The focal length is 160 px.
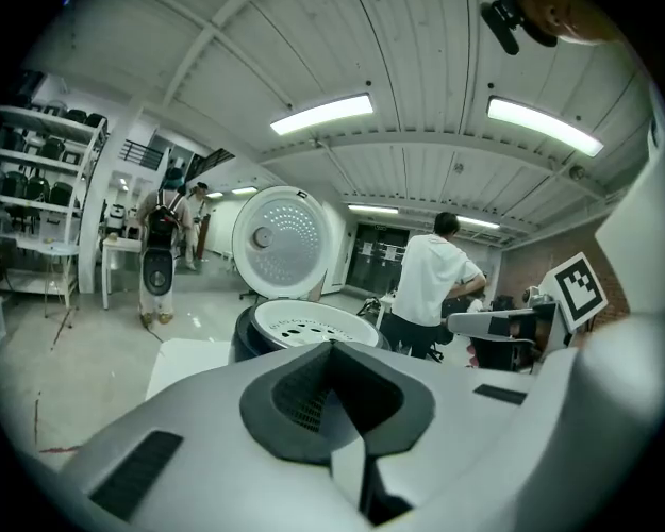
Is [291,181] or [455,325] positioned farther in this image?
[291,181]

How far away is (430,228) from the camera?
13.455ft

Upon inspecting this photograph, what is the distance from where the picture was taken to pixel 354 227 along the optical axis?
5040 mm

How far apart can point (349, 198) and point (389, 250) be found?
1882 mm

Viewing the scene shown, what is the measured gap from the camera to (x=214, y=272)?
2.87 meters

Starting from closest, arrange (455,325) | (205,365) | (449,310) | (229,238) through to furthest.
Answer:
(455,325)
(205,365)
(449,310)
(229,238)

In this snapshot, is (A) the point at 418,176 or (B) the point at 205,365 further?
(A) the point at 418,176

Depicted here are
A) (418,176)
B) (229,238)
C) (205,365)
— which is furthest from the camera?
(229,238)

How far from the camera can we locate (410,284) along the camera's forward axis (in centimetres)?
115.8

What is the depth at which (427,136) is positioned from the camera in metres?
1.45

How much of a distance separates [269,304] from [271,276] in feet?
0.23

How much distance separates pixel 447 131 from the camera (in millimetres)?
1319

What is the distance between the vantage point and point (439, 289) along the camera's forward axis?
1.06m

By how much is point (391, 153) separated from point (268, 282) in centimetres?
270.1

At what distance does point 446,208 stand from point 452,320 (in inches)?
156.23

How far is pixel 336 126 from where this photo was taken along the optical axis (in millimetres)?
1770

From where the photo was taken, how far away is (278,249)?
0.35 m

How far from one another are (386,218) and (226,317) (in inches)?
178.40

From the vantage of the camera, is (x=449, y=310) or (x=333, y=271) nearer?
(x=449, y=310)

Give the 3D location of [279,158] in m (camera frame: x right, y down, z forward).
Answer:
(-0.962, -1.959, 2.505)

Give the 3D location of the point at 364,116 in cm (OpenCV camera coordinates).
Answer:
(39.2, -181.6, 150.8)

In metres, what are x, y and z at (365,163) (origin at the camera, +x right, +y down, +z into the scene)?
(0.585, -1.815, 2.524)

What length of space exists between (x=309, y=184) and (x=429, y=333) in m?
3.84
